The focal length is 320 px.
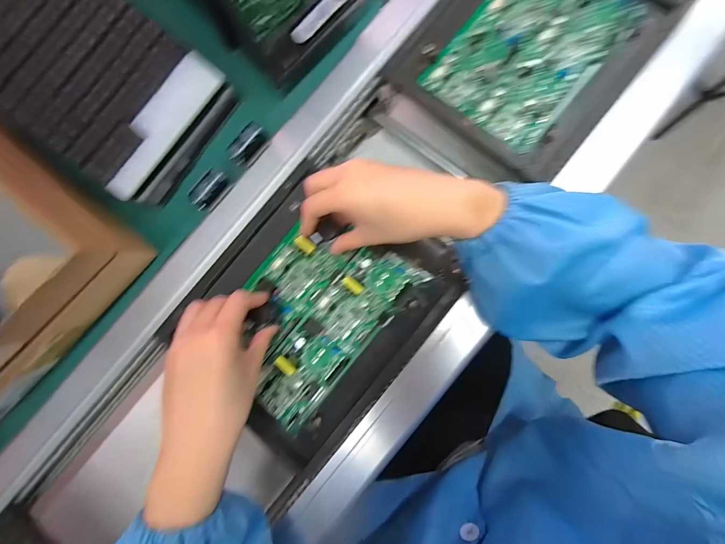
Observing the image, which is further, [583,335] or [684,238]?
[684,238]

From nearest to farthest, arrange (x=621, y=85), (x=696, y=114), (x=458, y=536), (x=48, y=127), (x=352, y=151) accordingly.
(x=48, y=127)
(x=458, y=536)
(x=621, y=85)
(x=352, y=151)
(x=696, y=114)

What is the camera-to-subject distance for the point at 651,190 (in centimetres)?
110.5

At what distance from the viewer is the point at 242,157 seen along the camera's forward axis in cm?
37.2

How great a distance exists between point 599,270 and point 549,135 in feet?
0.56

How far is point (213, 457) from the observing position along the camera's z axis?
0.815ft

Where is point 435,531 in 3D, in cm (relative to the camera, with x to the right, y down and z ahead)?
(6.9, 24.7, 30.7)

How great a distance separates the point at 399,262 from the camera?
14.14 inches

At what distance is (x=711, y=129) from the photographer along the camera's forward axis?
41.83 inches

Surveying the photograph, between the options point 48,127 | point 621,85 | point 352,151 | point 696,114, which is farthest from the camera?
point 696,114

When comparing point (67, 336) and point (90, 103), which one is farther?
point (67, 336)

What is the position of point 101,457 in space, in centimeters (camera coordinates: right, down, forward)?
(-37.3, 26.5, 46.2)

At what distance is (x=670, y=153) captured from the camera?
1.09 m

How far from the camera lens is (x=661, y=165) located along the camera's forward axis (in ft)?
3.60

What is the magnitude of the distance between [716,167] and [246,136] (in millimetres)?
1504

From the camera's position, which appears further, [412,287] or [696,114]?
[696,114]

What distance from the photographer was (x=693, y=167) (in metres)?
1.08

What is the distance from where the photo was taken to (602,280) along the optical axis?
0.28 metres

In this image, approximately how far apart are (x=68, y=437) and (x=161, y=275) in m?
0.21

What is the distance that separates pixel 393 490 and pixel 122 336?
0.39 meters

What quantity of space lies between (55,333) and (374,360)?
312 millimetres

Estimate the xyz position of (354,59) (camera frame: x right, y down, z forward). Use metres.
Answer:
(-0.009, -0.255, 0.388)

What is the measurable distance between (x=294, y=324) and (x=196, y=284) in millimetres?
123
